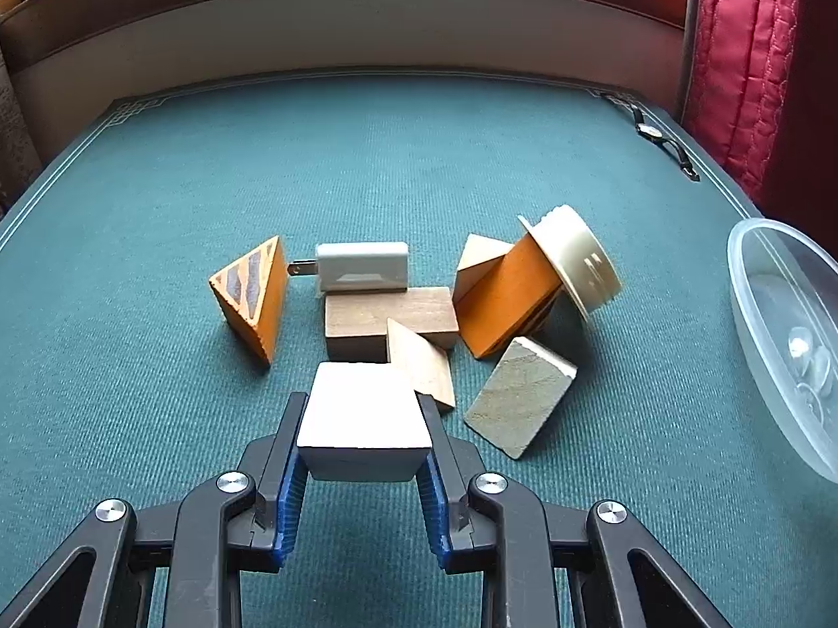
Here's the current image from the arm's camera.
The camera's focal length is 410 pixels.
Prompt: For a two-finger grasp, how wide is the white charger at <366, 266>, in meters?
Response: about 0.023m

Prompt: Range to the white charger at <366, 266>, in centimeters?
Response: about 18.9cm

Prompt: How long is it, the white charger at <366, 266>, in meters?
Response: about 0.058m

